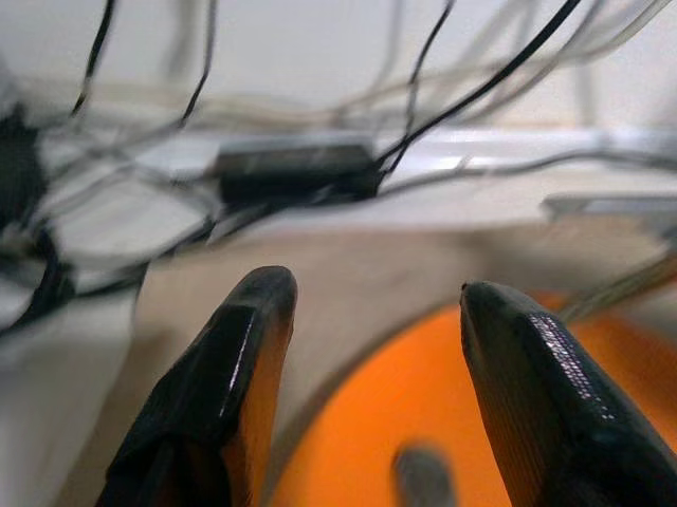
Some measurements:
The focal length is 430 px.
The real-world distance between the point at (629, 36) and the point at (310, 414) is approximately 412 mm.
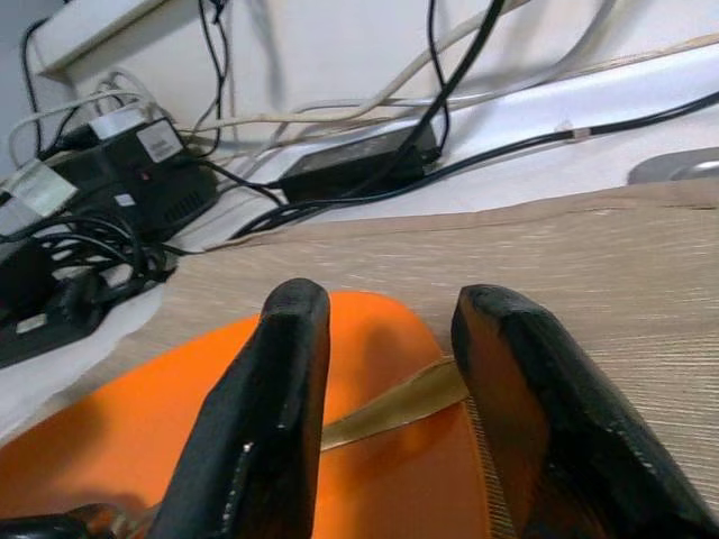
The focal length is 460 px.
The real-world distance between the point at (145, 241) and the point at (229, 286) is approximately 198 mm.
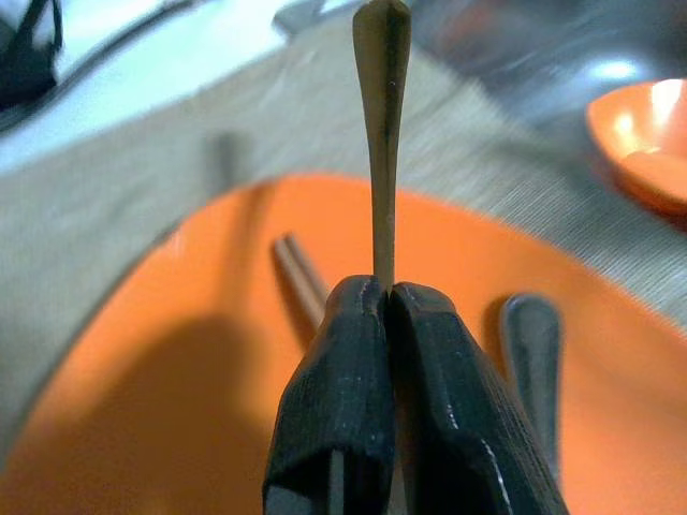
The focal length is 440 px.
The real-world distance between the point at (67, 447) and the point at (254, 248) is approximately 89 mm.
